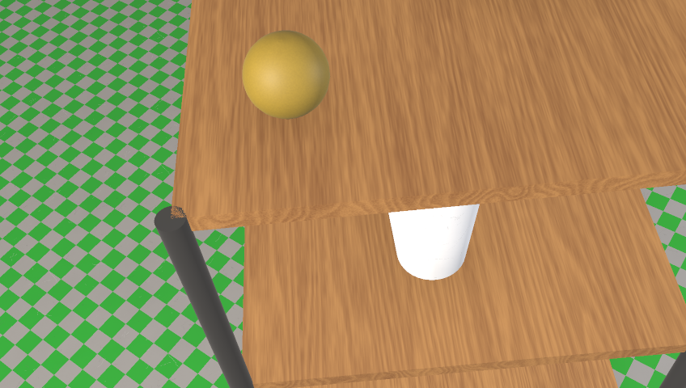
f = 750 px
<question>So how far away from us is the ball at pixel (285, 74) in this picture?</question>
<answer>0.323 m</answer>
<question>distance point (651, 191) and point (421, 386)</question>
<answer>0.313 m</answer>
<question>Is point (349, 384) nearer to the point the photo was taken from than point (387, 314)? True or false?</question>
<answer>False</answer>
<question>Estimate depth: point (659, 357).</question>
<answer>0.636 m</answer>
<question>Identify the one closer to the camera: point (421, 386) or point (651, 191).</question>
<answer>Point (421, 386)</answer>
<question>If I'm looking through this camera, how far away is point (523, 1)?</question>
<answer>0.394 m</answer>
<question>From the camera, how far is point (511, 209)?</question>
<answer>0.520 m</answer>
<question>Estimate how far point (659, 357) lies from the ball at pixel (285, 74) in the physical scene.</question>
<answer>0.467 m</answer>
